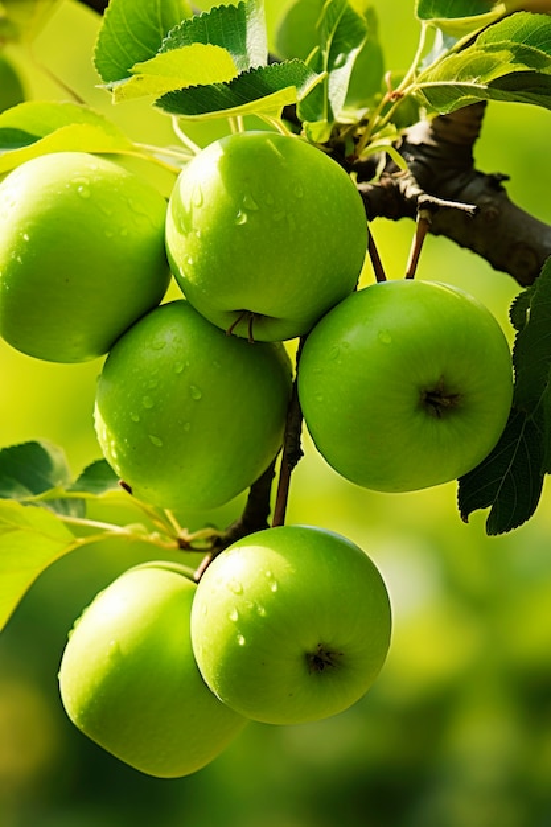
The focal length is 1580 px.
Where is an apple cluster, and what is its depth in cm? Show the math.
Location: (226, 647)
Edges: (65, 706), (385, 589)
Size in the image = sqrt((385 - 65)**2 + (706 - 589)**2) = 341 px
Physical size ~ 11.9 cm
Distance from the camera = focal length * physical size / size in the image = 1580 * 11.9 / 341 = 55.1 cm
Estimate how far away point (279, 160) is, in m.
0.523
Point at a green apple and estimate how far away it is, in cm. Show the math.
Location: (144, 677)
Edges: (118, 579), (173, 777)
Size in the image = sqrt((173 - 118)**2 + (777 - 579)**2) = 205 px
Physical size ~ 7.6 cm
Distance from the camera = focal length * physical size / size in the image = 1580 * 7.6 / 205 = 58.6 cm
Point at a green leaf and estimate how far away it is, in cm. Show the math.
Location: (243, 93)
Edges: (160, 107), (317, 78)
Size in the image = sqrt((317 - 160)**2 + (107 - 78)**2) = 160 px
Physical size ~ 5.2 cm
Distance from the camera = focal length * physical size / size in the image = 1580 * 5.2 / 160 = 51.4 cm
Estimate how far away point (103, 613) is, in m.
0.593
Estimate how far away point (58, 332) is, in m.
0.564
